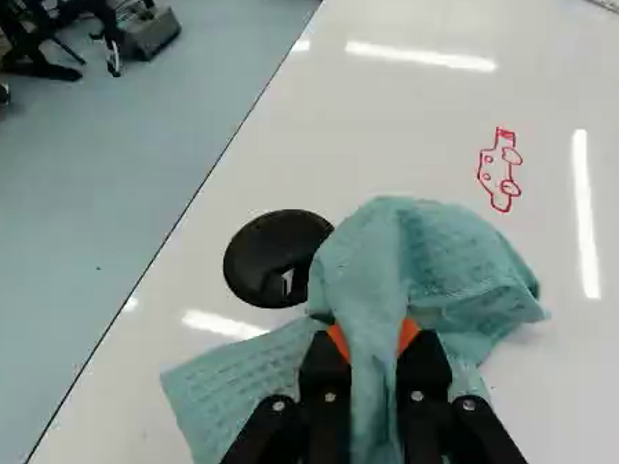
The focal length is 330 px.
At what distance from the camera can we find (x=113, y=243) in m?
1.357

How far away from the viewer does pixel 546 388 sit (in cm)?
16.5

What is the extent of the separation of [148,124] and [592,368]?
6.406ft

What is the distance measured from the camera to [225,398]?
16.7cm

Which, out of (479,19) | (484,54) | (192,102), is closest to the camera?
(484,54)

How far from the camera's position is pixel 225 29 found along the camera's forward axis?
230.9 cm

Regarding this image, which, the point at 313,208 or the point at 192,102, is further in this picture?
the point at 192,102

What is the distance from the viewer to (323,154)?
31.3 centimetres

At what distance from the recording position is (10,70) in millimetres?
2266

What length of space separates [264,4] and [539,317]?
2.821 metres

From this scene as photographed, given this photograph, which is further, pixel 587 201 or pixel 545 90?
pixel 545 90

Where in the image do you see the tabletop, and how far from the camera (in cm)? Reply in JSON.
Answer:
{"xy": [414, 103], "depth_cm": 34.6}

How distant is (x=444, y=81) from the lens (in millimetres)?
364

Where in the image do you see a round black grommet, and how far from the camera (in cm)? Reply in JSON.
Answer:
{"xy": [273, 258], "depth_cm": 22.9}

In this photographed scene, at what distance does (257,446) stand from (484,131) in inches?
12.79

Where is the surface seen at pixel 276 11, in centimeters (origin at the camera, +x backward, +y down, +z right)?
(-239.8, -144.2, -19.5)

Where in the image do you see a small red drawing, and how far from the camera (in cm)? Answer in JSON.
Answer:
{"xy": [499, 171], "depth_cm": 27.5}

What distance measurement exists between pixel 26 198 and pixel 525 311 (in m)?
1.907

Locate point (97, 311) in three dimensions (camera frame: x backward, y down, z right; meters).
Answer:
(-1.179, 0.265, -0.673)

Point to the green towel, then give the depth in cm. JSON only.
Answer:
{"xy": [455, 260], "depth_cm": 18.5}

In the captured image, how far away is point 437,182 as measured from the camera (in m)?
0.277
